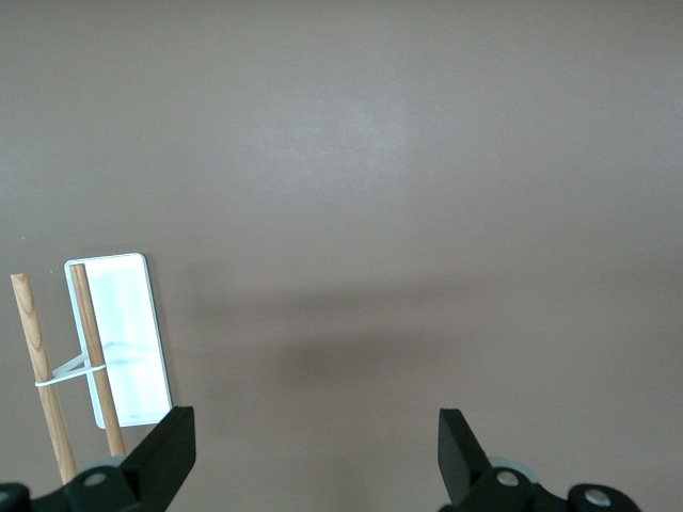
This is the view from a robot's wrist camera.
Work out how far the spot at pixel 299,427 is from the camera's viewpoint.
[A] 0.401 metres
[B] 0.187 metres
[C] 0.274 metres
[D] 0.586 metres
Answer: [D]
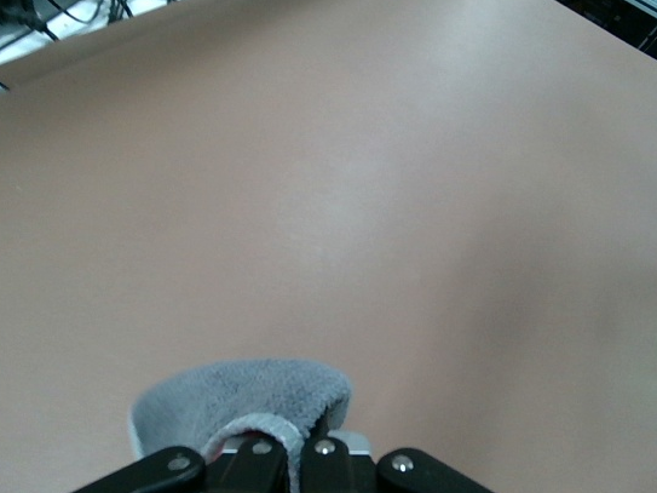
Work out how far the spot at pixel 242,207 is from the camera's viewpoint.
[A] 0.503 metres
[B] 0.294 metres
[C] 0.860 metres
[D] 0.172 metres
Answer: [A]
